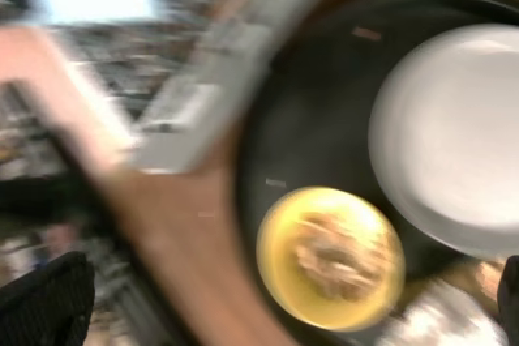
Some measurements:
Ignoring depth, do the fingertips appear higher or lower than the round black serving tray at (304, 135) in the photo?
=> lower
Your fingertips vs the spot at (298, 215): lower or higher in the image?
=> lower
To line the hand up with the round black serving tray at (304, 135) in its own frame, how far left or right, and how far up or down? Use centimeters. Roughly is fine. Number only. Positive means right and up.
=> (1, -12)
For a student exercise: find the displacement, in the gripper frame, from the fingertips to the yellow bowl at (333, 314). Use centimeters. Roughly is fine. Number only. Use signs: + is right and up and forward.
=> (3, -24, 20)
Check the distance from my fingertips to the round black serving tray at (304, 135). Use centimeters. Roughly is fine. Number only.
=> 33
